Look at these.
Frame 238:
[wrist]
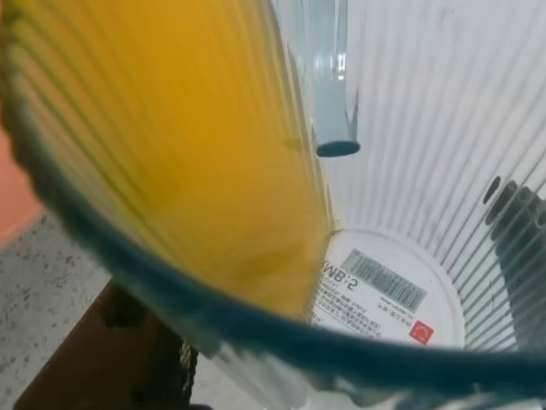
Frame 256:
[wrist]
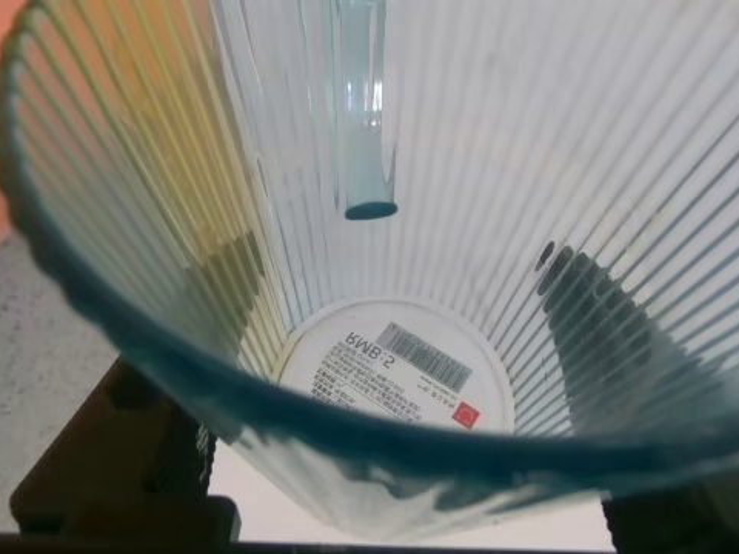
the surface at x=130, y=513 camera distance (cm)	6
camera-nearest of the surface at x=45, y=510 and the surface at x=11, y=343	surface at x=45, y=510
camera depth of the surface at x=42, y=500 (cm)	6
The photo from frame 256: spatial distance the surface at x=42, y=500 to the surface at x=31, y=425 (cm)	23
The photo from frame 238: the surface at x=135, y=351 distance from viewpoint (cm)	8
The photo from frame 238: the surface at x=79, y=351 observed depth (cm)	8
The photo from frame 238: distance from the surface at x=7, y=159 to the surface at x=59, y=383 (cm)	6
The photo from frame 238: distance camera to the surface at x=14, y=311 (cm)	19
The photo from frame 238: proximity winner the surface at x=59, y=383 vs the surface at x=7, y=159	surface at x=59, y=383
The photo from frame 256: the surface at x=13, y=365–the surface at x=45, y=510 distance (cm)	20
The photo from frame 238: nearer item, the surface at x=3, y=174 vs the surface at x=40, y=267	surface at x=3, y=174
